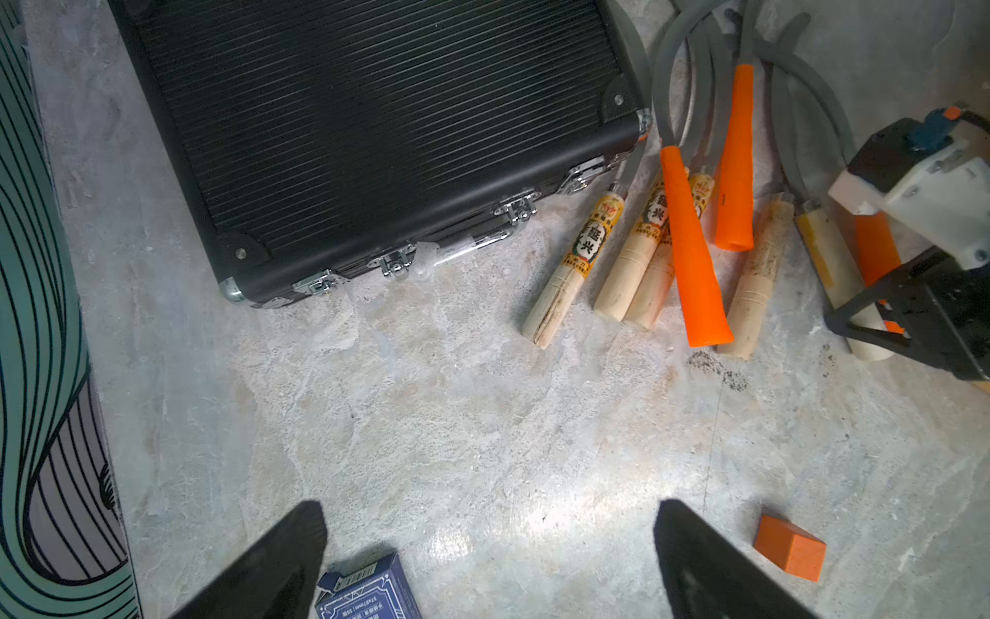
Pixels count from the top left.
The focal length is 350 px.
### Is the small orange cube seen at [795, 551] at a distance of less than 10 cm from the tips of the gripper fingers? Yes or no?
No.

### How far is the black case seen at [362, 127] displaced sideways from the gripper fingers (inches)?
3.1 in to the left.

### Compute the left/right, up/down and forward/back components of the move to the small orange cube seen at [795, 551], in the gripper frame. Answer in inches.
9.3 in to the right, 7.2 in down, 3.9 in forward.

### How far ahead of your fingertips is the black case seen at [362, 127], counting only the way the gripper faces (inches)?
About 7.1 in.

